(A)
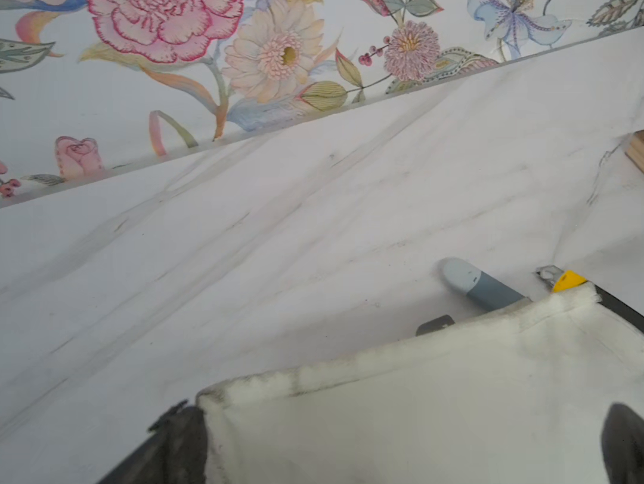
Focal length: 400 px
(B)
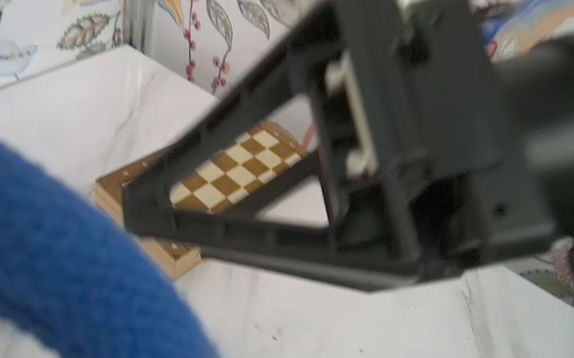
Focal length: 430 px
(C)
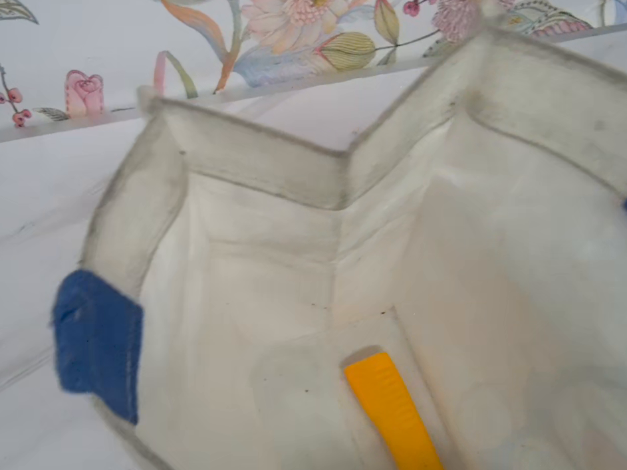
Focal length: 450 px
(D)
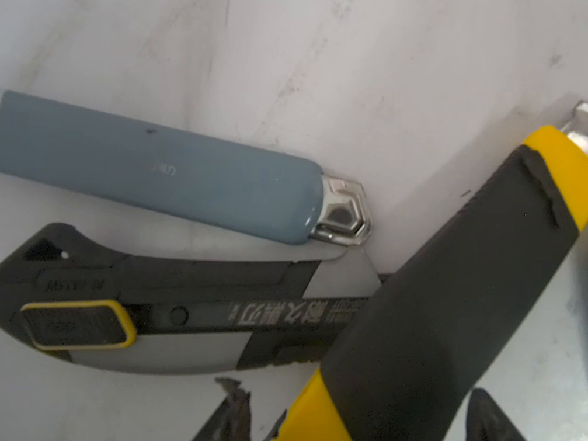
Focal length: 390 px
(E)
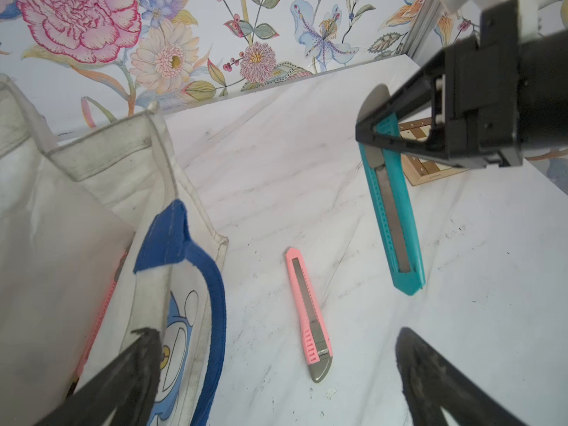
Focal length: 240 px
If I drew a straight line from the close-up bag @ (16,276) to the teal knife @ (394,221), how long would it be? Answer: 315 mm
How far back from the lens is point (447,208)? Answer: 436 mm
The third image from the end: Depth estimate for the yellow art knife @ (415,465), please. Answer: 284 mm
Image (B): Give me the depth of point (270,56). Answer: 116 mm
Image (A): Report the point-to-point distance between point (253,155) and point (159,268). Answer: 161 mm
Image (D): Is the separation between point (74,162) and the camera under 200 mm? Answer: yep
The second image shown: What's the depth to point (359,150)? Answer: 115 mm
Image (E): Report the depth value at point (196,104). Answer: 512 mm
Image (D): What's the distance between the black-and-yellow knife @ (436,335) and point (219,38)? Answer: 123 mm
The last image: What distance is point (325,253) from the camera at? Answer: 375 mm
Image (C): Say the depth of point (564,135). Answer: 187 mm
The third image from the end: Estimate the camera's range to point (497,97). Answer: 193 mm
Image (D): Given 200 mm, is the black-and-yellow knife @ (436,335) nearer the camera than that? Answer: yep
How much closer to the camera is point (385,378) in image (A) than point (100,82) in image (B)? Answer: 366 mm
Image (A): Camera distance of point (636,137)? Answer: 385 mm
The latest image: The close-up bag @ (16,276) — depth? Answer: 194 mm
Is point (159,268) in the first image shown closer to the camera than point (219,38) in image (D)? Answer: nope
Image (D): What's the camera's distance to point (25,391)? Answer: 161 mm
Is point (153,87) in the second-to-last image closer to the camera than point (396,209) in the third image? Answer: yep
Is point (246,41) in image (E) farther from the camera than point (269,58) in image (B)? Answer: yep
